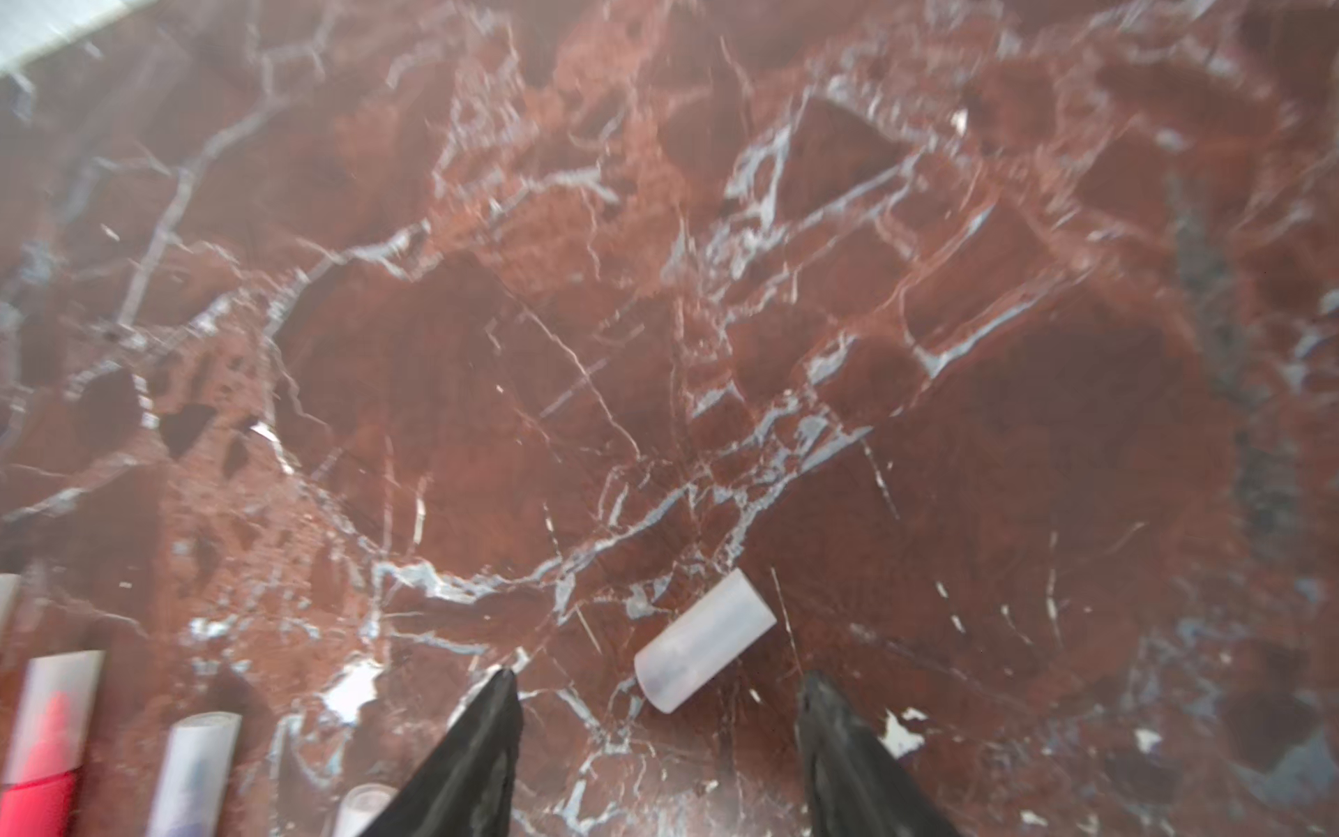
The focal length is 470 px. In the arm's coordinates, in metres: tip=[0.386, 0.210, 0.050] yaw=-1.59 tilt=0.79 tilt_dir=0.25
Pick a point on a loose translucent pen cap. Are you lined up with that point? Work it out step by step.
Loose translucent pen cap: pixel (703, 637)
Where the gripper would land, going straight down: (684, 666)
Offset right in the picture ≈ 0.005 m
Offset up in the picture ≈ 0.006 m
Picture right, in the arm's axes = (cos(yaw), sin(yaw)) = (cos(-1.59), sin(-1.59)) = (-0.019, -1.000)
Picture up, in the arm's axes = (-sin(yaw), cos(yaw)) = (1.000, -0.019)
Move = offset right × picture right + offset up × picture up = 0.005 × (-0.019, -1.000) + 0.006 × (1.000, -0.019) = (0.006, -0.005) m
New position = tip + move = (0.386, 0.210) + (0.006, -0.005) = (0.392, 0.205) m
Distance to move = √(0.006² + (-0.005)²) = 0.008 m
Lined up (within 0.02 m)? 0.008 < 0.02, so yes
